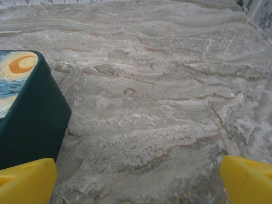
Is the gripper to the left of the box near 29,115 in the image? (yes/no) no
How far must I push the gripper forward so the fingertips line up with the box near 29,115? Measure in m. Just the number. 0.030
